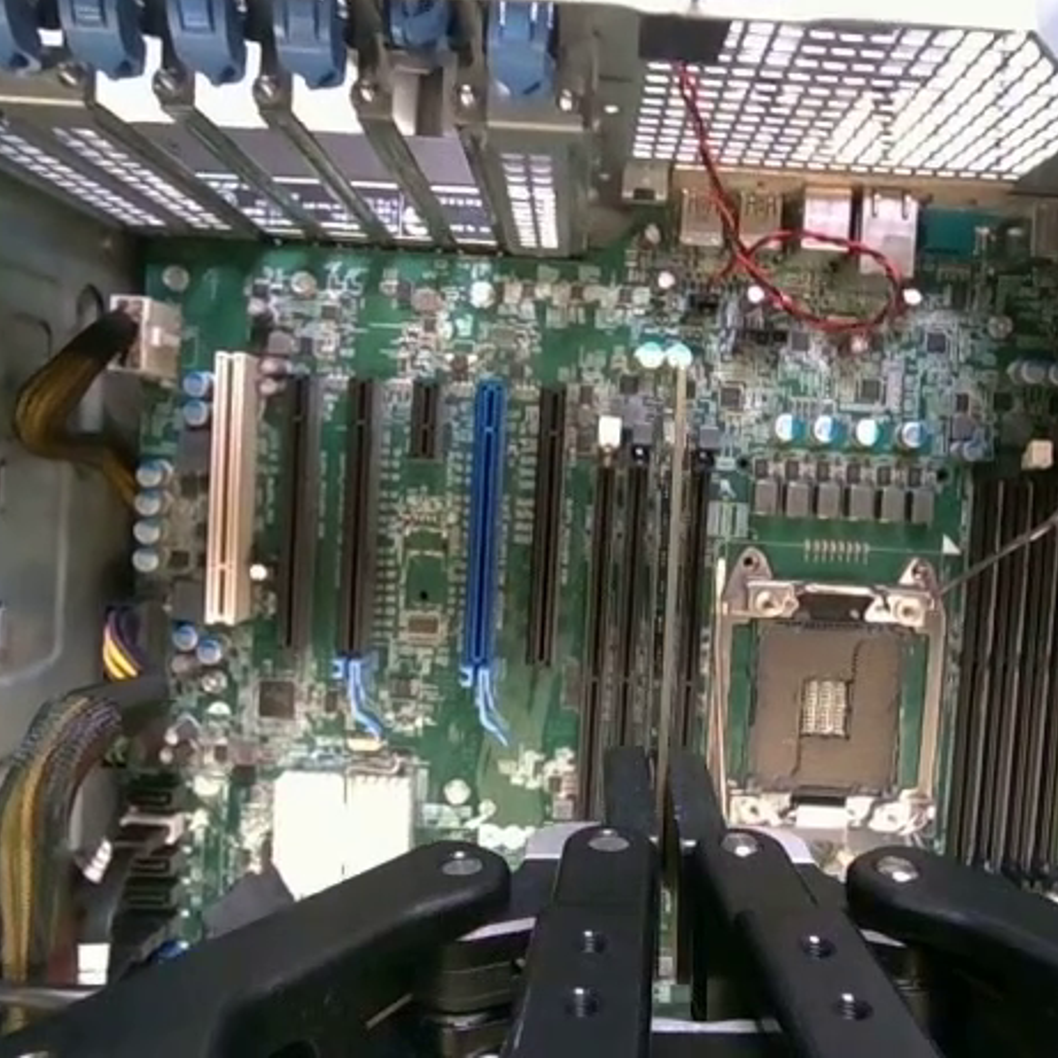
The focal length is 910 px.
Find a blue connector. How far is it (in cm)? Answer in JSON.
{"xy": [485, 485], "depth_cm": 28.5}
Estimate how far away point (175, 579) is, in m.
0.29
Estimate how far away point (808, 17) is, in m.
0.14
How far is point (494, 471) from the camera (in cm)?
28.7
